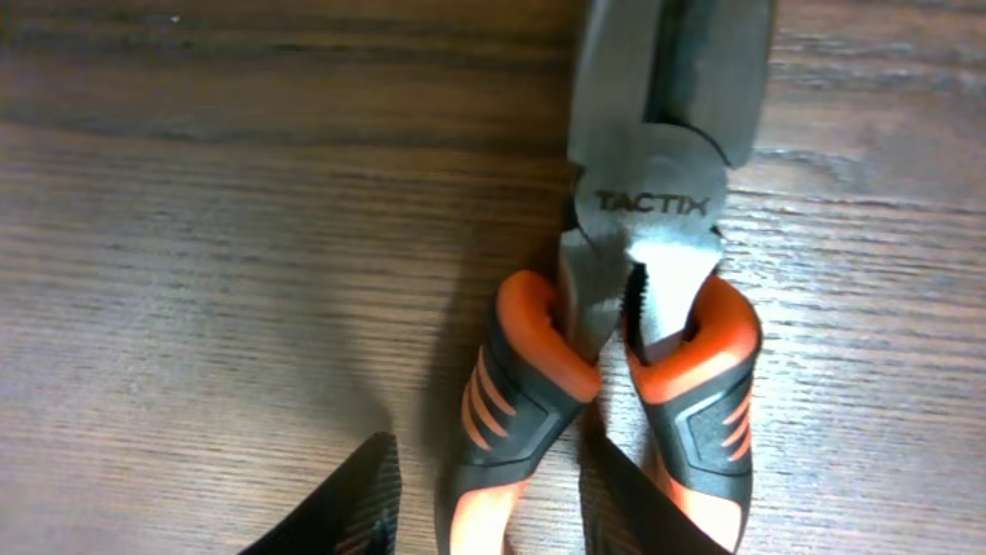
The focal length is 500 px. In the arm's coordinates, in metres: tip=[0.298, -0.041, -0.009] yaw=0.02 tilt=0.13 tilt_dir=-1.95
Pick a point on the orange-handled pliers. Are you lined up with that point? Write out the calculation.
Orange-handled pliers: at (647, 201)
Going straight down, the gripper lands at: (487, 459)
Gap right in the image ≈ 0.018 m
Gap up in the image ≈ 0.058 m
Image right, in the arm's axes = (cos(yaw), sin(yaw)) = (cos(0.02), sin(0.02)) = (1.000, 0.020)
Image up, in the arm's axes = (-sin(yaw), cos(yaw)) = (-0.020, 1.000)
Move = gap right × image right + gap up × image up = 0.018 × (1.000, 0.020) + 0.058 × (-0.020, 1.000) = (0.017, 0.058) m
New position = tip + move = (0.298, -0.041) + (0.017, 0.058) = (0.315, 0.017) m
Length of the move = √(0.017² + 0.058²) = 0.060 m
Lined up (within 0.02 m)? 0.060 ≥ 0.02, so no
